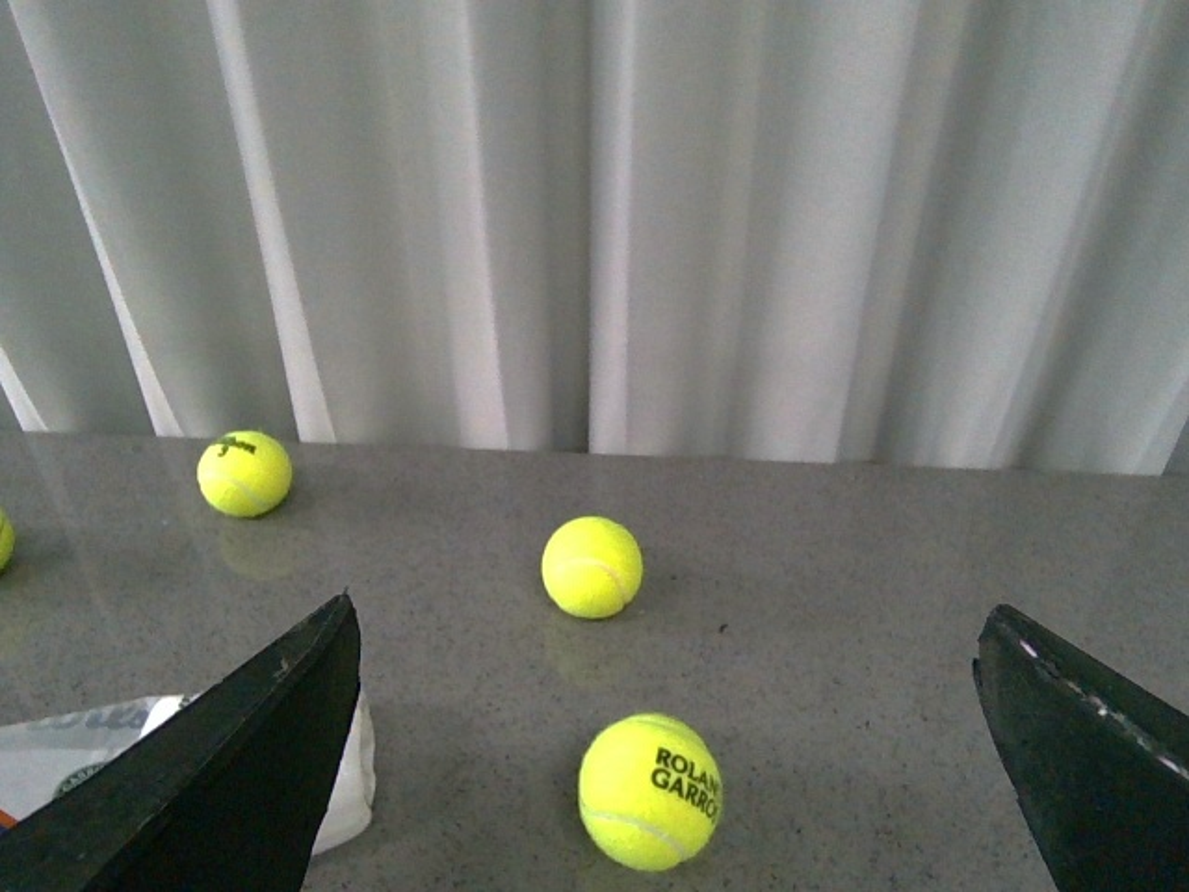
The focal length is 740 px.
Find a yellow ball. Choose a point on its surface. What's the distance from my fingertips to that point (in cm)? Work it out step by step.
Where the fingertips would meet: pixel (653, 621), depth ≈ 10.0 cm
Yellow ball: pixel (651, 781), depth ≈ 31.8 cm
Forward = object depth - fingertip depth = 31.8 - 10.0 = 21.8 cm
Right of the fingertips ≈ 1.6 cm
Down from the fingertips ≈ 11.8 cm
Straight-line distance = √(forward² + right² + down²) = √(21.8² + 1.6² + 11.8²) = 24.8 cm
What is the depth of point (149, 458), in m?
0.69
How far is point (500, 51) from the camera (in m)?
0.52
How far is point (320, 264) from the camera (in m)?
0.61
